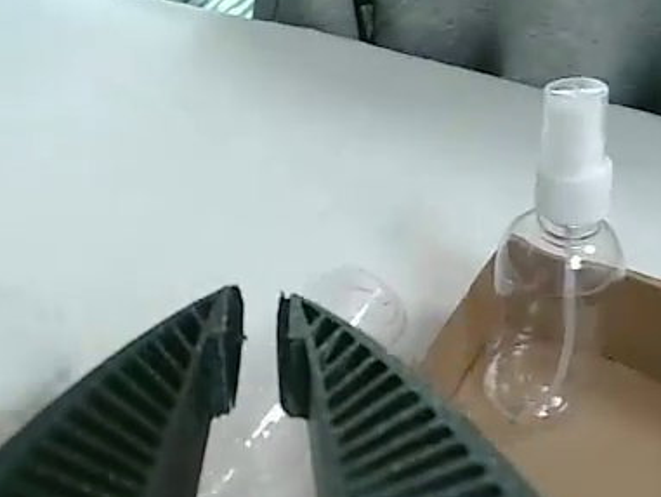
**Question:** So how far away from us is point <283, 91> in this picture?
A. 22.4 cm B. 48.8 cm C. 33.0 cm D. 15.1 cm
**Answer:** B

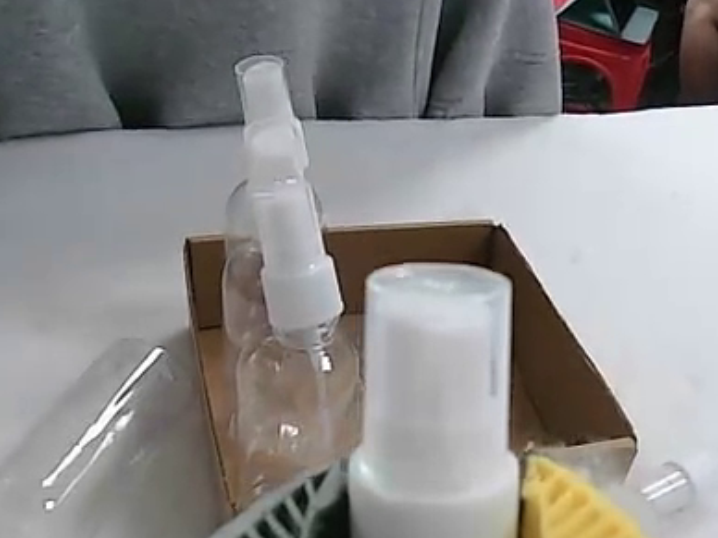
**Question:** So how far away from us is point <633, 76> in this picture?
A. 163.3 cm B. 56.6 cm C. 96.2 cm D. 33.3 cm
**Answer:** A

